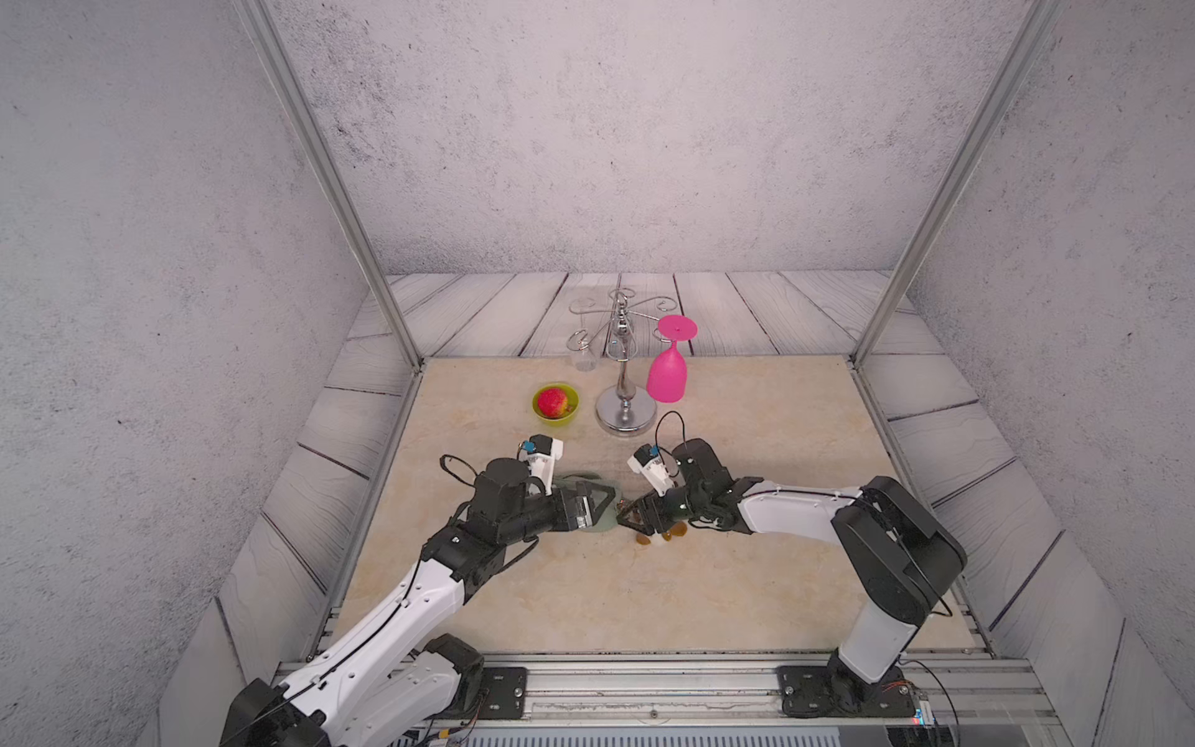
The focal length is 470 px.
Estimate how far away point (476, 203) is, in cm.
95.7
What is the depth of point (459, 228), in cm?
99.6
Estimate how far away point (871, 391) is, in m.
1.223
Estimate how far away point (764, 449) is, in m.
1.066
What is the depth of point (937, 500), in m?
0.984
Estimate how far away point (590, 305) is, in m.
0.944
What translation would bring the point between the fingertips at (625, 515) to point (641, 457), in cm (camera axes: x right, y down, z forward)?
2.7, -11.6, -4.8
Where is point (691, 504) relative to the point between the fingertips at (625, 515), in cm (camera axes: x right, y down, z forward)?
10.8, -4.5, -10.0
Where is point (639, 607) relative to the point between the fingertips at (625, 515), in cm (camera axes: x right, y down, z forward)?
2.4, 15.2, -4.7
